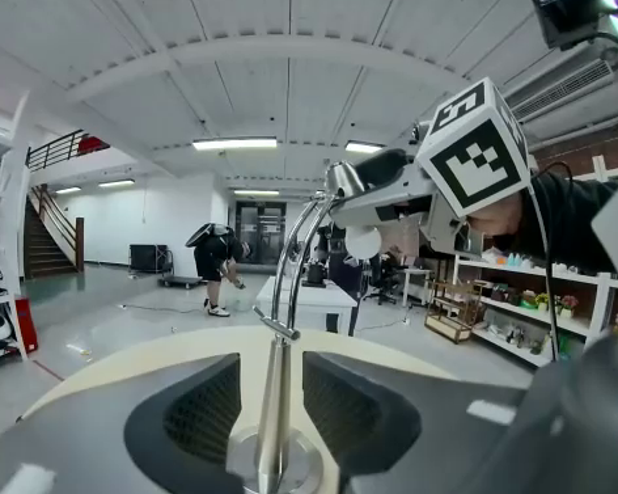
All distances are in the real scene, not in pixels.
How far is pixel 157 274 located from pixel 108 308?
5.395ft

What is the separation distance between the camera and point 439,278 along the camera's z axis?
3.596 m

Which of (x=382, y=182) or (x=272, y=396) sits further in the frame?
(x=382, y=182)

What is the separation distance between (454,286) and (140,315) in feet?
15.346

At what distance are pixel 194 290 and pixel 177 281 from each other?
1.642 ft

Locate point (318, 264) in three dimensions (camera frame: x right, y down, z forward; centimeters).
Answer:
(8.2, 13.9, 162.6)

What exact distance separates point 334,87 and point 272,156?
217.0cm

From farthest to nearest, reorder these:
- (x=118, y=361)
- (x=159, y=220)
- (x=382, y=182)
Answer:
1. (x=159, y=220)
2. (x=118, y=361)
3. (x=382, y=182)

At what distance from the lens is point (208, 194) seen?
13.113 ft

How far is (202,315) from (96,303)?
1.819 m

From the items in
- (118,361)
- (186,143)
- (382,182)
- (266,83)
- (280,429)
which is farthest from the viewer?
(186,143)

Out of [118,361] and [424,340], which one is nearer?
[118,361]

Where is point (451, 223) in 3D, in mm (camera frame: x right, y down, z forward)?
(125, -21, 161)

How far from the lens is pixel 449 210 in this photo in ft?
0.497

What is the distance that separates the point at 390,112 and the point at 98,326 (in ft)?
15.497

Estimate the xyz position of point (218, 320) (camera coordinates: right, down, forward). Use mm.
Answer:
(-1258, 1040, 2462)

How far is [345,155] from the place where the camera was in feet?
12.383

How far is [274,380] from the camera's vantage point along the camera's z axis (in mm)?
179

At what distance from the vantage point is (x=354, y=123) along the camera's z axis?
2.756 m

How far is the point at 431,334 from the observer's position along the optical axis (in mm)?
2540

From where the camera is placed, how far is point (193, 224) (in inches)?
155.67

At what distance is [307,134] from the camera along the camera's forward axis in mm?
3103

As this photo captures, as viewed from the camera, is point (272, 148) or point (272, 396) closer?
point (272, 396)
